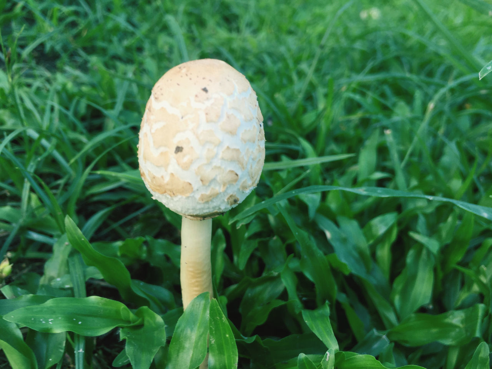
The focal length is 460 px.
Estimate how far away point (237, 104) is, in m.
0.15
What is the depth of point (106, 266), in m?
0.18
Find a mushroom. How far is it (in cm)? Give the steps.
Location: (200, 155)
Opposite edges: (185, 307), (206, 59)
Size in the image = √((206 - 185)² + (307 - 59)²) = 249 px
True size ≈ 8.1 cm
Depth = focal length · true size / size in the image = 460 · 8.1 / 249 = 15.0 cm
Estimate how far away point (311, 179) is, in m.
0.24
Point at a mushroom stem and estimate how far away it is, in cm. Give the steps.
Location: (195, 258)
Opposite edges: (185, 308), (197, 220)
Size in the image = √((197 - 185)² + (308 - 220)²) = 89 px
True size ≈ 3.4 cm
Depth = focal length · true size / size in the image = 460 · 3.4 / 89 = 17.6 cm
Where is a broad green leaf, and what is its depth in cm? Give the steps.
Location: (74, 316)
Opposite edges: (3, 316), (136, 316)
Size in the image = 136 - 3 = 133 px
True size ≈ 4.8 cm
Depth = focal length · true size / size in the image = 460 · 4.8 / 133 = 16.6 cm
